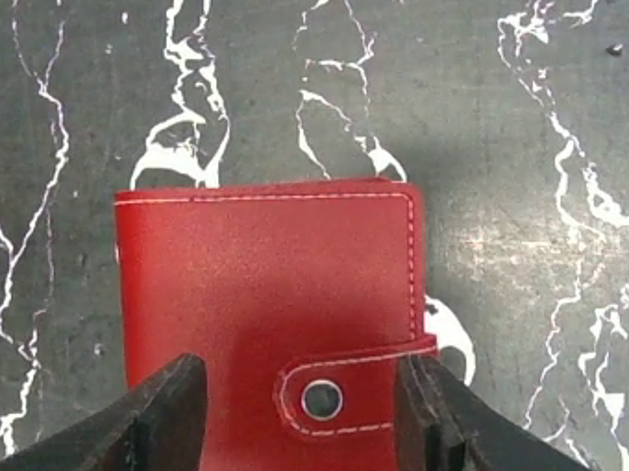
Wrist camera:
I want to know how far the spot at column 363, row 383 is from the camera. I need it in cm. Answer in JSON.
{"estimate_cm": 17.4}
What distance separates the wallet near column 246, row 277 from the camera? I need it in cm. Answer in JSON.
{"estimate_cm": 18.0}
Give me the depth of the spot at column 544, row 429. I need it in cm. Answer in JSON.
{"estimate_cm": 18.9}
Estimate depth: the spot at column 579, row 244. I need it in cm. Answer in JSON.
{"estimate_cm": 18.8}
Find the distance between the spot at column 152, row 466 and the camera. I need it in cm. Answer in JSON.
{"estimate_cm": 9.7}
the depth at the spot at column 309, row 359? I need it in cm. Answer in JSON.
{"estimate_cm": 17.7}
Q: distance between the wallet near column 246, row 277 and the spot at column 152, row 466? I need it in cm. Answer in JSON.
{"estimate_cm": 8.6}
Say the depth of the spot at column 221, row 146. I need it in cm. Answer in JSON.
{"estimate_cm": 19.9}
